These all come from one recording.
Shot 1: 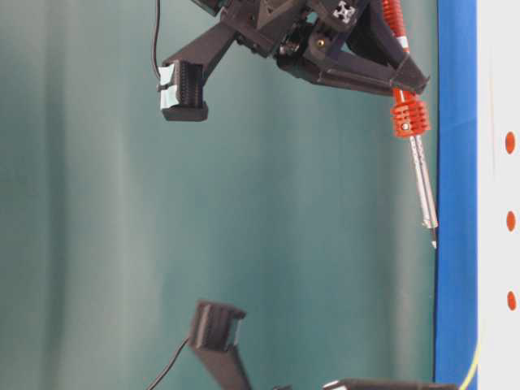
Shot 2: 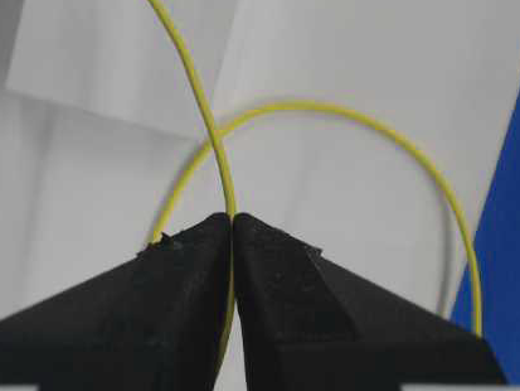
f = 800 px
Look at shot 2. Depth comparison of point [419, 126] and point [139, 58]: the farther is point [419, 126].
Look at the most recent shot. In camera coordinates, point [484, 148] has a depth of 0.251 m.
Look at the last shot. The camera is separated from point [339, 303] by 0.095 m.
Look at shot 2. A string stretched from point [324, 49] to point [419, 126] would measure 0.038 m.
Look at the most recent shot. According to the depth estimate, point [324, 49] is 0.239 m from the camera.
